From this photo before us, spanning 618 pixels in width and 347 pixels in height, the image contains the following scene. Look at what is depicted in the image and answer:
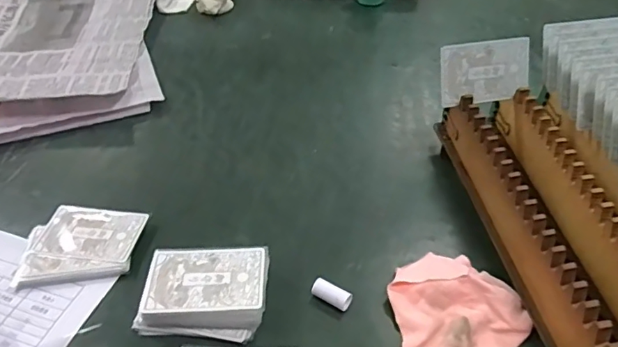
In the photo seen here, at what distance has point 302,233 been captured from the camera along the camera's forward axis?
1.412ft

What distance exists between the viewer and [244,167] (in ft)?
1.620

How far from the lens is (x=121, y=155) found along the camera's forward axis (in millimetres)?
510

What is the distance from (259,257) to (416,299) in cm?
12.4

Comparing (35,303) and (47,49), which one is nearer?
(35,303)

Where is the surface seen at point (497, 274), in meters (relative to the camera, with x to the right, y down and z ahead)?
(0.152, 0.081, 0.389)

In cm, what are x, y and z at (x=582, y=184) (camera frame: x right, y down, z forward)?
(20.9, 0.9, 36.9)

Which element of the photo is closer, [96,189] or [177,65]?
[96,189]

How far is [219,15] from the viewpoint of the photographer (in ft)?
2.402

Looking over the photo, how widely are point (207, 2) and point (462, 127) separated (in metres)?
0.437

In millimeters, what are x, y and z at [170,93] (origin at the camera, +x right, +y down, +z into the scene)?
(-161, -93, 586)

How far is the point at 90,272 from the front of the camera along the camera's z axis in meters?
0.407

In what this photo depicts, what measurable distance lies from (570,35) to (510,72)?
67 millimetres

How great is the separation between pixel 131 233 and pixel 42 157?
16.1 cm

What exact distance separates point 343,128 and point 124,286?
264mm

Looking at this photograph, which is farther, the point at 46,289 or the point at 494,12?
the point at 494,12

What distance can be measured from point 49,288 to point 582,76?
473 mm

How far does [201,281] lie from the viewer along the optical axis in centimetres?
36.8

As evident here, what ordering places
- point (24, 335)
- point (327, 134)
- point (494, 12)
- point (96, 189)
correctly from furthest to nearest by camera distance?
point (494, 12) > point (327, 134) > point (96, 189) > point (24, 335)

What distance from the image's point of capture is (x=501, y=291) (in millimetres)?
363

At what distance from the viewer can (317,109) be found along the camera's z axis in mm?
553

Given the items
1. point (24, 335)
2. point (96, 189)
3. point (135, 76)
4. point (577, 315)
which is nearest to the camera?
point (577, 315)

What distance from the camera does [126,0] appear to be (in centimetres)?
73.7
